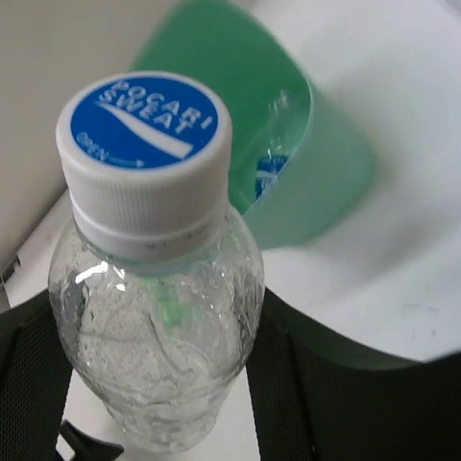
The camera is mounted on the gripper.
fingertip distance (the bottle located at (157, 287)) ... 0.061m
